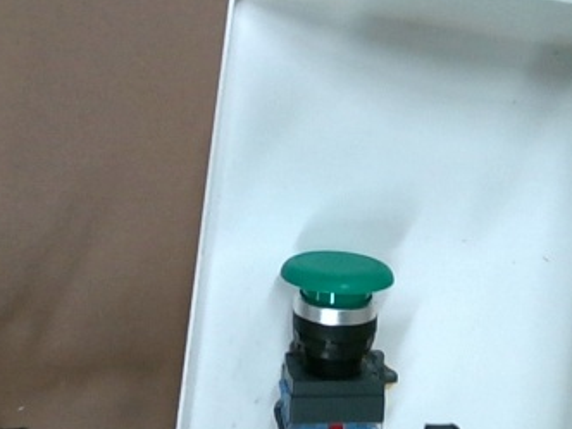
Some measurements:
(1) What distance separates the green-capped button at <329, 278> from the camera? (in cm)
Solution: ~22.0 cm.
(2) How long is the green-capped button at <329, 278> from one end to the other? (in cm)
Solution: ~3.6 cm.
